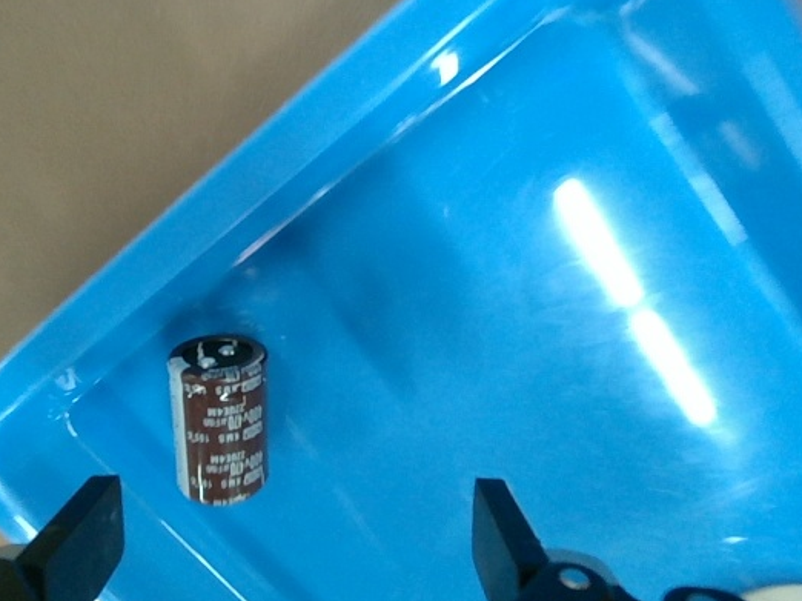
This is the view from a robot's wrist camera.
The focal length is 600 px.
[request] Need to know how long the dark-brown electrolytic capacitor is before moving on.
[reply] 0.052 m
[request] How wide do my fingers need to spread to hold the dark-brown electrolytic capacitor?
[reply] 0.027 m
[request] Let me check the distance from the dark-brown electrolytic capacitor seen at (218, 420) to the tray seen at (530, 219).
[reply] 0.108 m
